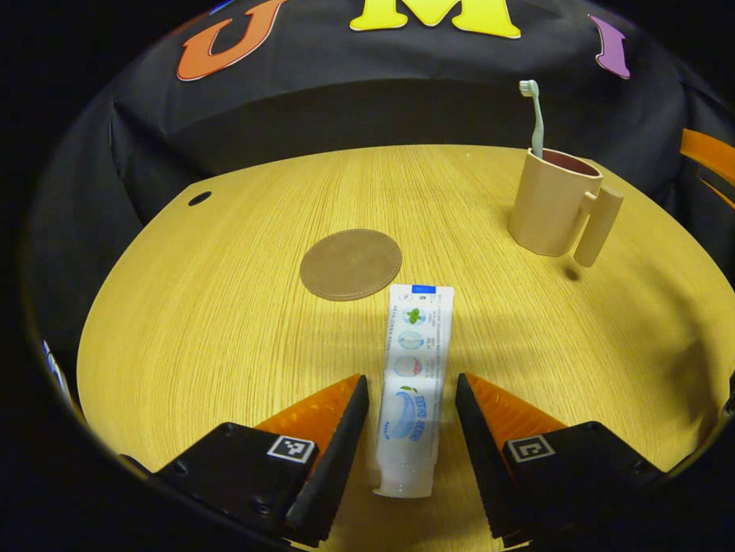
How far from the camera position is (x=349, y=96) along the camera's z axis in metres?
0.363

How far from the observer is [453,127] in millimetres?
415

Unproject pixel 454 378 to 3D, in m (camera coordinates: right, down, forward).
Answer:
(0.053, 0.075, 0.144)

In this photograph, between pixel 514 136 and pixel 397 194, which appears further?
pixel 514 136

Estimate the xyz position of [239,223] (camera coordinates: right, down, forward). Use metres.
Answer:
(-0.181, -0.080, 0.317)

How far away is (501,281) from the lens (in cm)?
19.4

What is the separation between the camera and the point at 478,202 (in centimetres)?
28.5

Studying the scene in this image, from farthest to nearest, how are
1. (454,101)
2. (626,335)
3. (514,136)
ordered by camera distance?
(514,136) > (454,101) > (626,335)

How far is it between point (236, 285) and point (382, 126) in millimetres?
415

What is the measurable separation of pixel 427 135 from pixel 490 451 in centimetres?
54.7

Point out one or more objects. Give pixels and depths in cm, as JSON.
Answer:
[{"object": "toothbrush", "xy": [538, 140], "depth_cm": 15.5}, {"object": "table", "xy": [227, 336], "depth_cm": 19.0}, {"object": "round brown coaster", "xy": [351, 264], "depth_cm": 23.1}, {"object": "toothpaste", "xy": [415, 384], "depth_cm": 12.9}, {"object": "cup", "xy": [550, 212], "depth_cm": 16.7}]

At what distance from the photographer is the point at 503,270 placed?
0.664 ft

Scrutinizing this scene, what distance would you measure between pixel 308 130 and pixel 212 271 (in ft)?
1.183

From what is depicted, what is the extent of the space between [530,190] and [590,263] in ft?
0.300

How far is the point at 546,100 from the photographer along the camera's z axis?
12.51 inches

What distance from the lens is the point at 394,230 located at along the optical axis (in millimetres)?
261

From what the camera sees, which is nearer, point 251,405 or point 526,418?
point 526,418

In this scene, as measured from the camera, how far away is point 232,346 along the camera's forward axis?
0.182 m
